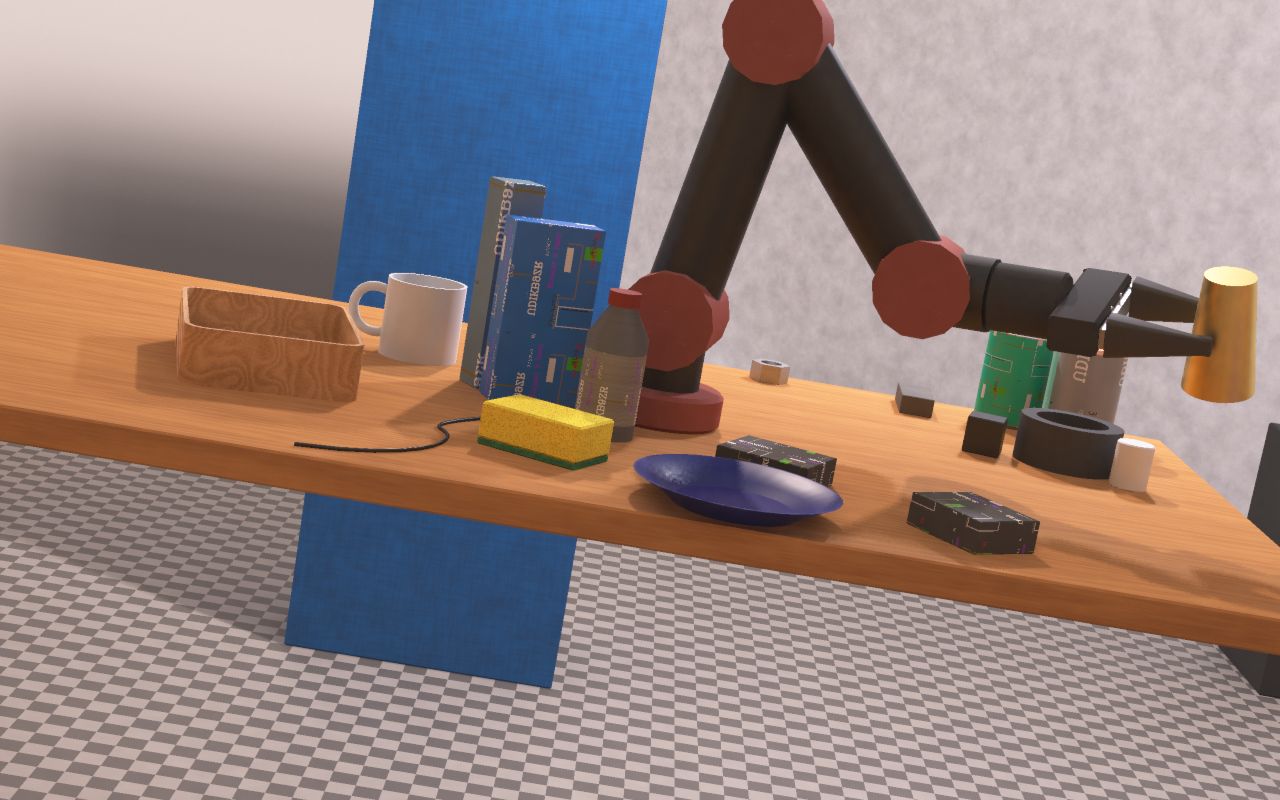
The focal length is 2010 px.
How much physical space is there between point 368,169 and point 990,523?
6.208ft

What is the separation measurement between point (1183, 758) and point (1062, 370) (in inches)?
68.00

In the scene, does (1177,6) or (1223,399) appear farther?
(1177,6)

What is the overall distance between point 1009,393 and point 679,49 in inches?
191.67

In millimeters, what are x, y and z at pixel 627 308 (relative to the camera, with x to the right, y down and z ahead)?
(-11, -84, 1833)

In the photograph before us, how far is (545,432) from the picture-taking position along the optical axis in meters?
1.714

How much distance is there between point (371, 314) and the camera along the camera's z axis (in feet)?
7.506

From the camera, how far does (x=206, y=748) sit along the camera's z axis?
299.3 centimetres

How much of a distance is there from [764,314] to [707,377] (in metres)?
4.467

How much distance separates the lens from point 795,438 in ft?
6.566

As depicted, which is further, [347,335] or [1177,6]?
[1177,6]

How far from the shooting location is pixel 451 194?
3.334 m

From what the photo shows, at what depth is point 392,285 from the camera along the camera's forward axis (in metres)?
2.049

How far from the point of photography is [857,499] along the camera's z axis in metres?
1.782

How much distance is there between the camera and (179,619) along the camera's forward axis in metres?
3.529

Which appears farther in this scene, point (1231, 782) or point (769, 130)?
point (1231, 782)

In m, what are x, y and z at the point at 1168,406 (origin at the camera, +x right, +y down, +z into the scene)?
(1.485, 0.018, 5.645)
